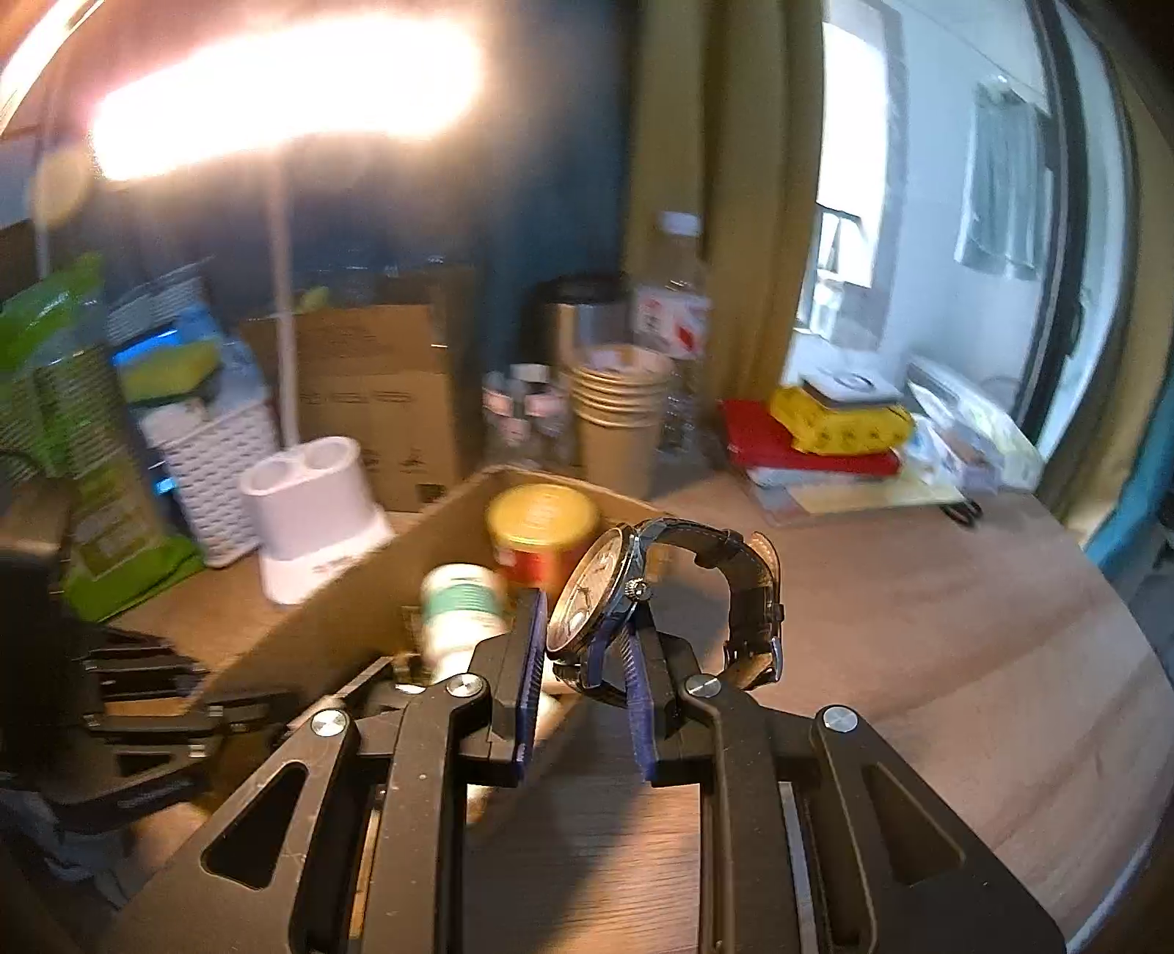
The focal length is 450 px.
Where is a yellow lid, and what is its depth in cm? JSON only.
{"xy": [536, 514], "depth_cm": 24.7}
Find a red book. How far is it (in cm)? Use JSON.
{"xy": [756, 439], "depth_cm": 38.8}
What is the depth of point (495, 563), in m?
0.298
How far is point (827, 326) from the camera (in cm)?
191.6
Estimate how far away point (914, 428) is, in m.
0.354
